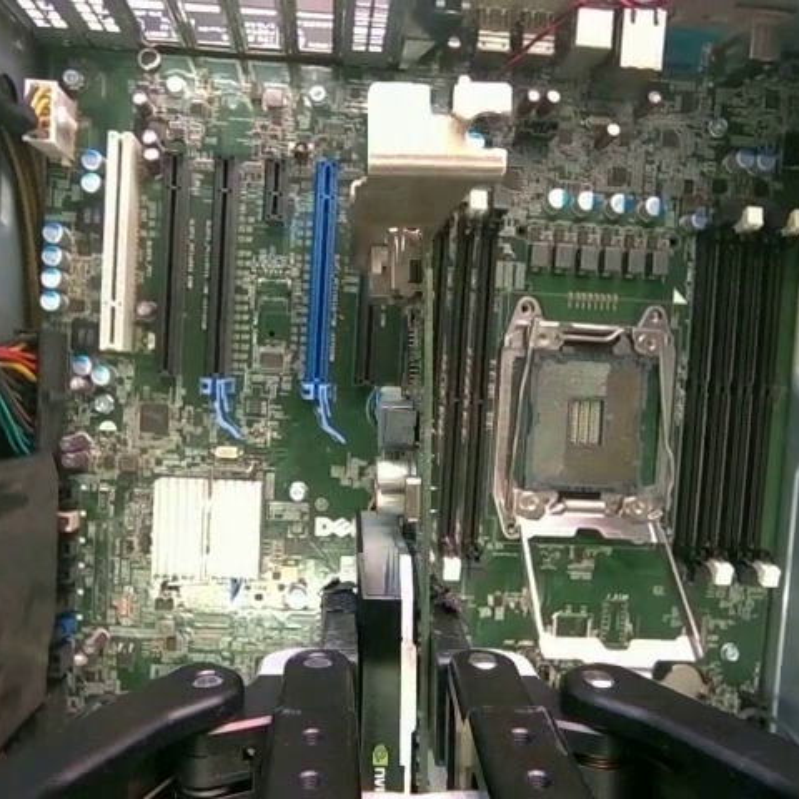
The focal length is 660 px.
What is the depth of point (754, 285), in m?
0.278
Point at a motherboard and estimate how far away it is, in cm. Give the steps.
Pixel: (242, 353)
Endpoints: (73, 378), (787, 386)
Size in pixels = sqrt((787 - 73)^2 + (386 - 378)^2) = 714 px
True size ≈ 30.3 cm
Depth = focal length * true size / size in pixels = 660 * 30.3 / 714 = 28.0 cm
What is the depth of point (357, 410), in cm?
27.6
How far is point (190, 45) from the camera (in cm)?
26.1
